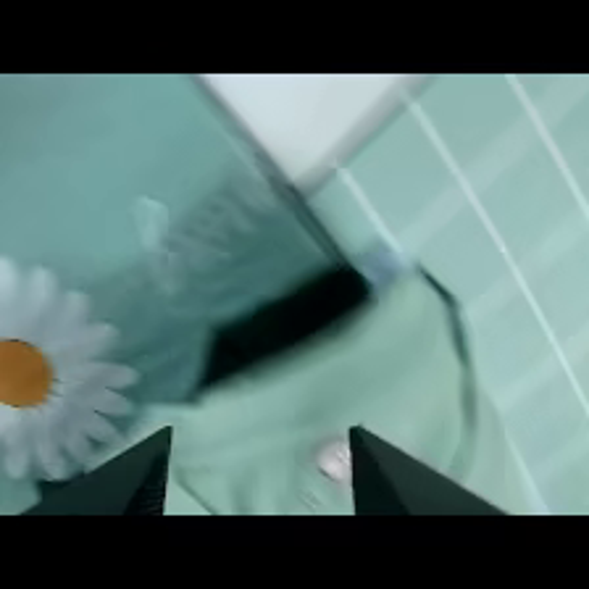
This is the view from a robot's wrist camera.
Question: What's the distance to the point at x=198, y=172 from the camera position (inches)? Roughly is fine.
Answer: I'd say 12 in.

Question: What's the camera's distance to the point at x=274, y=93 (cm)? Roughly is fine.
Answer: Estimated at 32 cm.

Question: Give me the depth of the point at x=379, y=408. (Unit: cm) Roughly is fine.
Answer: I'd estimate 38 cm.

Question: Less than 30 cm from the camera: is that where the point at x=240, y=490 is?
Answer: No

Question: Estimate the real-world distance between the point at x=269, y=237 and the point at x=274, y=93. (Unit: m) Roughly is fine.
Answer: Close to 0.08 m.

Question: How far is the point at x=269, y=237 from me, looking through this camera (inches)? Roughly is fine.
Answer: 13 in.

